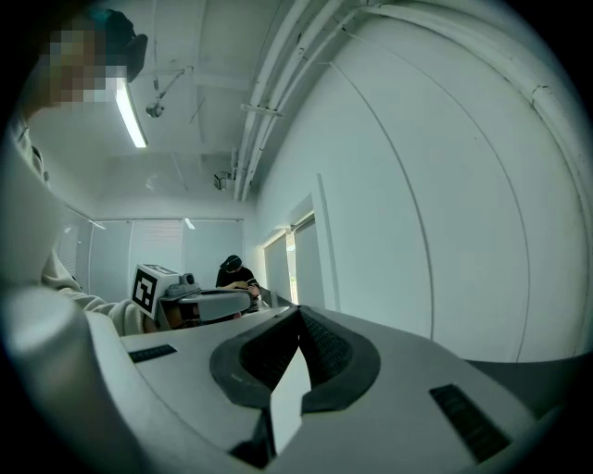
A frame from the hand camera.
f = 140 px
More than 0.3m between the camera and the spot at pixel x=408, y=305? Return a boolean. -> True
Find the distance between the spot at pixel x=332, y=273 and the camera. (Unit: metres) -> 0.74
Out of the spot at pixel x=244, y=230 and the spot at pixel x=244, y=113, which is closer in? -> spot at pixel x=244, y=113
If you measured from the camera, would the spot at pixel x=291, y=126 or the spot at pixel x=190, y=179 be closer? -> spot at pixel x=291, y=126
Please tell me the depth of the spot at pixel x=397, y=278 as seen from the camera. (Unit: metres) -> 0.45
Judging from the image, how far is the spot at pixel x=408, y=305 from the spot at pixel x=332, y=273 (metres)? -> 0.40
